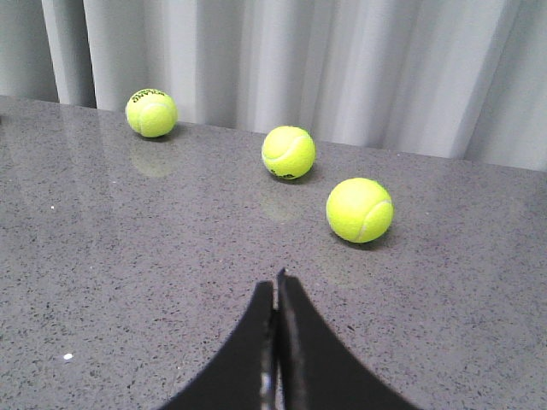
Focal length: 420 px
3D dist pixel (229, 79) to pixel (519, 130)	44.0cm
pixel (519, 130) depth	63.0cm
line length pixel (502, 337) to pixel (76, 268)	36.5cm
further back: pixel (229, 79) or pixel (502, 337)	pixel (229, 79)
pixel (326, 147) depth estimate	63.8cm
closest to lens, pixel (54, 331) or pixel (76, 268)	pixel (54, 331)
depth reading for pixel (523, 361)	33.1cm
